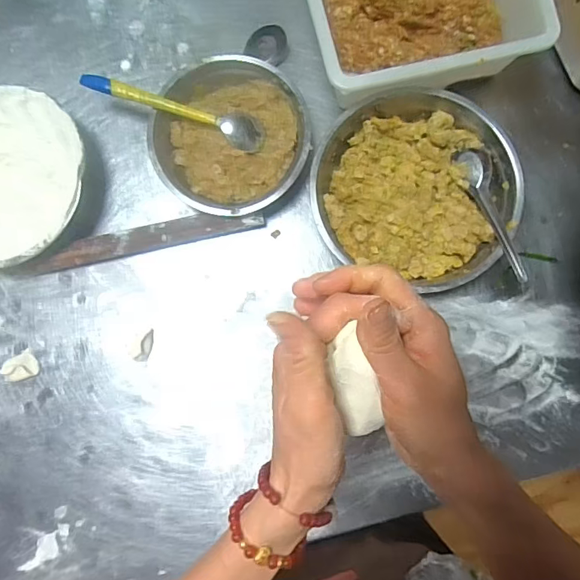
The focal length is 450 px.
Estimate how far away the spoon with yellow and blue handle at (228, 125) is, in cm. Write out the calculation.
Edges: (83, 74), (261, 146)
True span across the view ≈ 21.5 cm
Apparent span = √((261 − 83)² + (146 − 74)²) = 192 px
Distance = focal length × true span ÷ apparent span = 450 × 21.5 ÷ 192 = 50.4 cm
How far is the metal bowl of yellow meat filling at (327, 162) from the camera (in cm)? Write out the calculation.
Edges: (308, 188), (524, 188)
True span across the view ≈ 24.4 cm
Apparent span = 524 − 308 = 216 px
Distance = focal length × true span ÷ apparent span = 450 × 24.4 ÷ 216 = 50.8 cm
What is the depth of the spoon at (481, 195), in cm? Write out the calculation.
Edges: (469, 149), (522, 284)
True span across the view ≈ 15.3 cm
Apparent span = √((522 − 469)² + (284 − 149)²) = 145 px
Distance = focal length × true span ÷ apparent span = 450 × 15.3 ÷ 145 = 47.5 cm
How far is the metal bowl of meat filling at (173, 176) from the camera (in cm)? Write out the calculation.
Edges: (146, 136), (312, 136)
True span across the view ≈ 19.2 cm
Apparent span = 312 − 146 = 166 px
Distance = focal length × true span ÷ apparent span = 450 × 19.2 ÷ 166 = 52.0 cm
